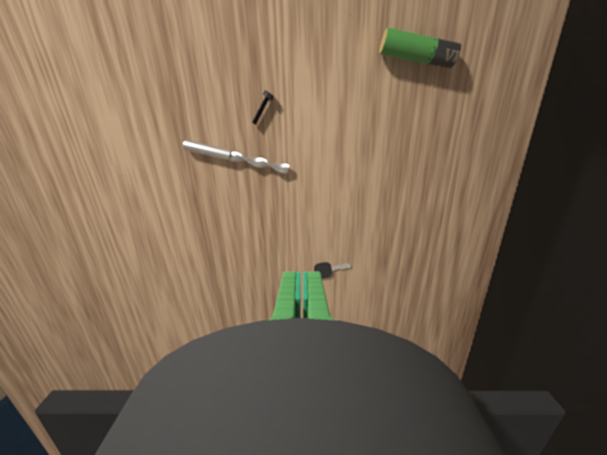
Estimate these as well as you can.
### distance from camera to the key seen at (329,268)?
0.368 meters.

### How far is the bolt seen at (263,106) from where the picture was taken?
0.286 meters.

### Checking: how far is the battery seen at (419,48) from my camera right now?
0.248 meters.

